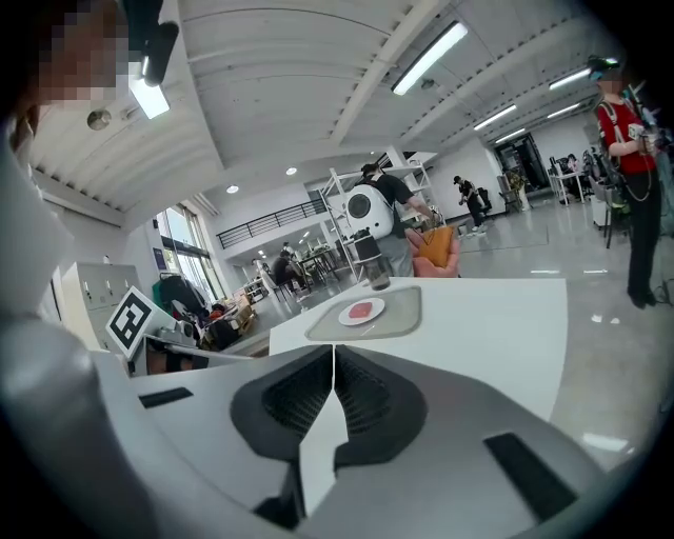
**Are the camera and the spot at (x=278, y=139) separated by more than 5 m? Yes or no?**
no

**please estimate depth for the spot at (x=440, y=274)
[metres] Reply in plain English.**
Maybe 1.37 m.

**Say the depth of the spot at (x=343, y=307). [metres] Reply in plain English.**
Depth: 0.61 m.

